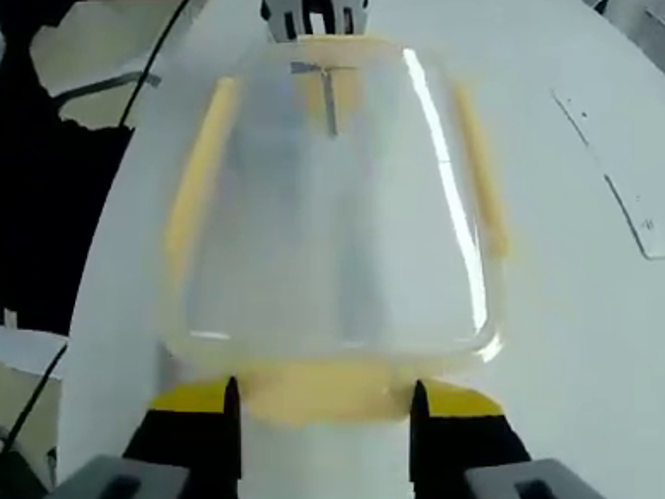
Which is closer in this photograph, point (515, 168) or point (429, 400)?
point (429, 400)

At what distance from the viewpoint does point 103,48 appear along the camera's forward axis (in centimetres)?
188.7

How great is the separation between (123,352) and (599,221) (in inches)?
18.43

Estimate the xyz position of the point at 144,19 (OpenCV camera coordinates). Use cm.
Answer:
(-147.7, -178.0, 211.2)

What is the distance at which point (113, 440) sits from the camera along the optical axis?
0.199 meters

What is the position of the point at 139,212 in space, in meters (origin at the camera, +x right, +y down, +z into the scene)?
(-0.180, -0.032, 0.300)

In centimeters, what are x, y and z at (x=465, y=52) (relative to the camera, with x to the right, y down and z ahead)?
(21.1, -30.5, 47.5)

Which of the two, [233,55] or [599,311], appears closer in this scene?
[599,311]

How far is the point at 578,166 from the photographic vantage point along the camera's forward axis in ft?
1.166

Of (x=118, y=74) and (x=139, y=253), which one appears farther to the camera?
(x=118, y=74)

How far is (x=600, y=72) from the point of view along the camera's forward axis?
0.510 m

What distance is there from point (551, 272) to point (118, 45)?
8.965 ft

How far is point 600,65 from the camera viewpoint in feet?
1.741

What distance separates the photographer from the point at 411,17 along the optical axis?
53.4 centimetres

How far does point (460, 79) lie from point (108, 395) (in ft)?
1.731

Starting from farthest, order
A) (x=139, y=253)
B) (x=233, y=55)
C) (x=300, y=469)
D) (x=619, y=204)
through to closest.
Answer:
(x=233, y=55), (x=619, y=204), (x=139, y=253), (x=300, y=469)

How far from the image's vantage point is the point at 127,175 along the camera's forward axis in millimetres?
324

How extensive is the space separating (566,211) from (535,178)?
0.049m

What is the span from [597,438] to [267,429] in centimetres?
25.9

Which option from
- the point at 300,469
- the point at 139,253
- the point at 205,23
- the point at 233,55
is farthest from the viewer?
the point at 205,23

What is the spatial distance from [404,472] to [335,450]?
0.048 metres

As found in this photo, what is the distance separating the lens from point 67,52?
1.922 metres

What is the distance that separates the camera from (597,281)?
0.276 m
